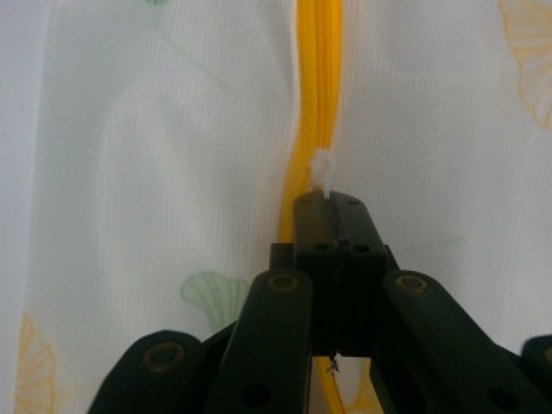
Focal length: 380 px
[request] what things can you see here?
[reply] there's a black gripper, a white fabric with leaf-like prints, a yellow-orange zipper strip and a small whitish bit at the gripper's tip.
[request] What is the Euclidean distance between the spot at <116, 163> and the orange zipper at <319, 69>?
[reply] 7.6cm
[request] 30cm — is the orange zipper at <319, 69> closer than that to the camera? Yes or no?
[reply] yes
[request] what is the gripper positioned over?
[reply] the gripper is over a yellow-orange zipper strip running along white patterned fabric.
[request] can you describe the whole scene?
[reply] a black gripper with its jaws close together reaches in from the bottom of the view. below it is a white, finely textured fabric with green and yellow leaf-like prints, and a bright yellow-orange zipper strip runs along it. a small whitish bit sticks out at the tip of the jaws.
